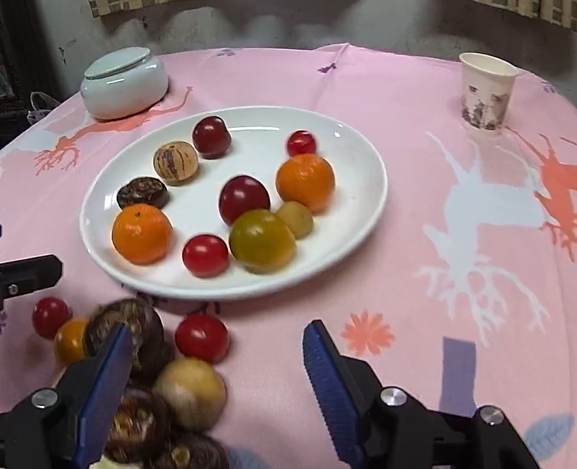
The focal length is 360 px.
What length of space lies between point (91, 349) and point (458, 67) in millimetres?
623

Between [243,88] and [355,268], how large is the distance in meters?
0.339

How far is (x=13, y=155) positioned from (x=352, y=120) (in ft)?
1.590

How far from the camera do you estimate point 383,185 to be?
0.261 meters

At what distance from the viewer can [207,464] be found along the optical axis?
0.143 metres

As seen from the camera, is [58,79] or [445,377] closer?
[445,377]

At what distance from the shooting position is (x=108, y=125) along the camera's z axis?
45.6 cm

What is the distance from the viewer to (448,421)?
7.8cm

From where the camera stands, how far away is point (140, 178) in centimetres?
29.7

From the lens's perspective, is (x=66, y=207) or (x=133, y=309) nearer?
(x=133, y=309)

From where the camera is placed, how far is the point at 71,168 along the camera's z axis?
0.370m

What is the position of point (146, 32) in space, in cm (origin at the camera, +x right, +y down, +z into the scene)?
(-47.6, -73.8, 105.5)

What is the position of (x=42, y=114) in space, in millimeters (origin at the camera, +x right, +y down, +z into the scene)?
(-831, -431, 964)

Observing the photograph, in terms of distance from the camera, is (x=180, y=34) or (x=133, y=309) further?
(x=180, y=34)

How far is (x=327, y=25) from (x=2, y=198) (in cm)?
95.7

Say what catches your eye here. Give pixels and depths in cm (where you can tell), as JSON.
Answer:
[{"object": "white plate", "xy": [346, 231]}, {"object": "pale lidded jar", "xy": [124, 83], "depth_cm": 43.1}, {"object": "paper cup", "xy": [484, 98], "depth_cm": 33.2}]

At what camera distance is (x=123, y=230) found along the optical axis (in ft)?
0.768

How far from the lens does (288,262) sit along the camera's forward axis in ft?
0.810
